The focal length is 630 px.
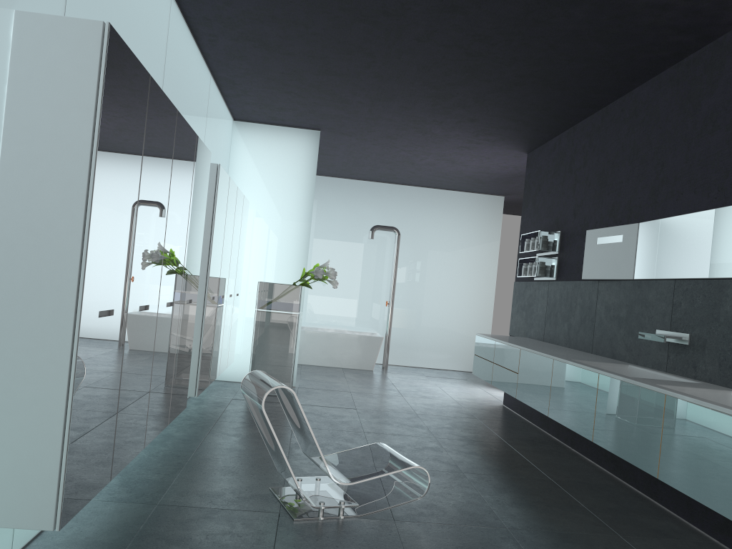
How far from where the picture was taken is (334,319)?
1314 cm

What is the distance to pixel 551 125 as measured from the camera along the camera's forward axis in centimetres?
790

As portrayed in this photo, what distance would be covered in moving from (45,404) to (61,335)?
0.99 ft

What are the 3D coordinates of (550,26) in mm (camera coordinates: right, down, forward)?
(1493, -2113, 5121)

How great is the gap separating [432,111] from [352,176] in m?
5.29

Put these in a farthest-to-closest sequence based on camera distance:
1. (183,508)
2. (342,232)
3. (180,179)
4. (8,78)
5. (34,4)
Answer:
(342,232) → (180,179) → (183,508) → (34,4) → (8,78)

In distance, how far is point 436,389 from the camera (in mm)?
10382

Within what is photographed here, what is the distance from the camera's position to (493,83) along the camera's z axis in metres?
6.58

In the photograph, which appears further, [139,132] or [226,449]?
[226,449]

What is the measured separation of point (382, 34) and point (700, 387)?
3.84 metres

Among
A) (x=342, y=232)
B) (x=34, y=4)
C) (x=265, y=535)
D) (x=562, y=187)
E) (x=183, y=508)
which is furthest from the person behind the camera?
(x=342, y=232)

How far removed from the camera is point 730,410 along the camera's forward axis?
11.0 feet

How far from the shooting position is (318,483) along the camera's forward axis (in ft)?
15.1

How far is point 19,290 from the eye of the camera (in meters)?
2.72

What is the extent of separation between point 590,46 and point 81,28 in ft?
14.0

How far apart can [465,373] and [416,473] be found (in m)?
8.62

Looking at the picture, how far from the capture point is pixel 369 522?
419cm

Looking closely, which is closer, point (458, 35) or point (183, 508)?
point (183, 508)

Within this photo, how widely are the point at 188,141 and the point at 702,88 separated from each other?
13.5 feet

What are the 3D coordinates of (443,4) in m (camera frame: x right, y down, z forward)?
(0.60, -2.20, 4.92)

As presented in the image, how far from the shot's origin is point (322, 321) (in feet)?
43.1

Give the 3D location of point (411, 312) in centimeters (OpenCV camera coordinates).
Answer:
(95, 51, 1327)
